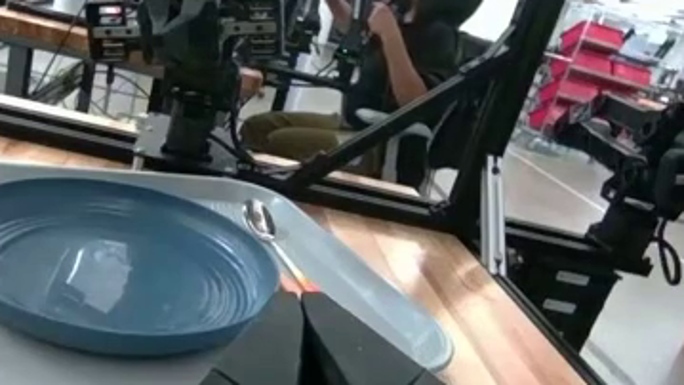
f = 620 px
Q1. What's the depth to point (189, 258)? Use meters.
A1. 0.521 meters.

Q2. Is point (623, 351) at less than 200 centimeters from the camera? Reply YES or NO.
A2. NO.

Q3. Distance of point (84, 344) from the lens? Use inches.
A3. 13.9 inches.

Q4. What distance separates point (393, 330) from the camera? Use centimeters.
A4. 51.3 centimeters.

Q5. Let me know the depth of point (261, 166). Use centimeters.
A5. 79.2 centimeters.

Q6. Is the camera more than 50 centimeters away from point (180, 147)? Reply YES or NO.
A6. YES.

